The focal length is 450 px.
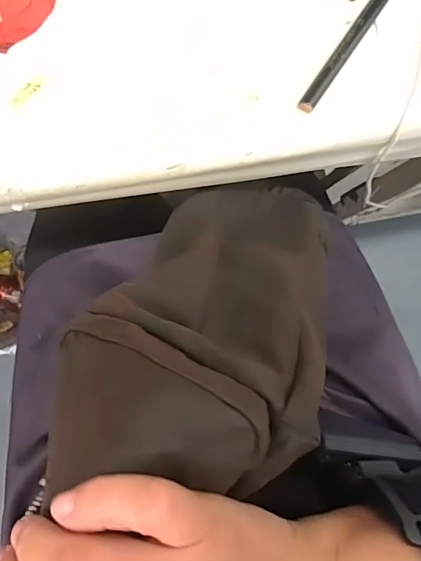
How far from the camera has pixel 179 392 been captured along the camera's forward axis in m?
0.167

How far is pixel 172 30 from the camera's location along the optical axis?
0.914ft

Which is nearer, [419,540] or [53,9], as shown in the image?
[419,540]

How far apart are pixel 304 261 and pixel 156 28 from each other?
17.9 cm

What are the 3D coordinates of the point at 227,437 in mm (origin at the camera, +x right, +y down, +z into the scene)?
(5, 57, 166)

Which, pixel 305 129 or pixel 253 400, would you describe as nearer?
pixel 253 400

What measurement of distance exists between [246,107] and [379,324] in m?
0.256

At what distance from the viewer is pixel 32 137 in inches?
10.30

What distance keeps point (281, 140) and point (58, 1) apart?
17.2cm

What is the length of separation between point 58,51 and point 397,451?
315 mm

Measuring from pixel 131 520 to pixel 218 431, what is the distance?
1.63 inches

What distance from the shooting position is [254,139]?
28.0 cm

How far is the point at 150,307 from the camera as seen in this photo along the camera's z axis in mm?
215

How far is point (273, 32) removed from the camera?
0.281 meters

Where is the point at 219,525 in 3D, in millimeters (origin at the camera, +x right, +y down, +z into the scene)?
(2, 87, 166)

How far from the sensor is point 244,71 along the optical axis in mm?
279

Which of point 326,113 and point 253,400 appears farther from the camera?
point 326,113

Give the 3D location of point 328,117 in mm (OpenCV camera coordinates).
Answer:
(71, -100, 276)

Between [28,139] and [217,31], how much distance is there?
13.9cm

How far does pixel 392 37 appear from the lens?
0.926 feet

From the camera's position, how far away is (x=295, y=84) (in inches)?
10.90
